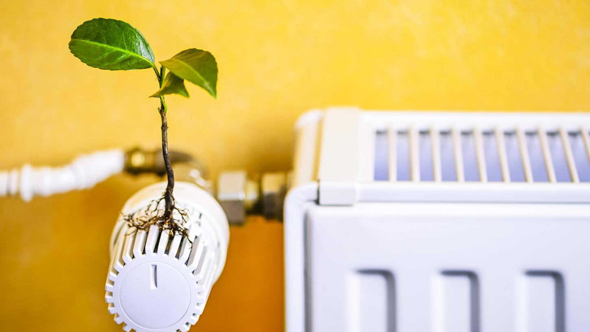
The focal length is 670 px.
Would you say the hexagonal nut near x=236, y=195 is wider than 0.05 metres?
no
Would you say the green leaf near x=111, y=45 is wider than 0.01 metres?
yes
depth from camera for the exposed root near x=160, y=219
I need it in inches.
I'd estimate 14 inches.
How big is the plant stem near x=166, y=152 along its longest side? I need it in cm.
My estimate is 8 centimetres.
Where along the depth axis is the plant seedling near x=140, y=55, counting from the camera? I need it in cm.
About 33 centimetres.
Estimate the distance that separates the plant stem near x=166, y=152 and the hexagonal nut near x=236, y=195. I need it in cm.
Somewhere around 11 centimetres.
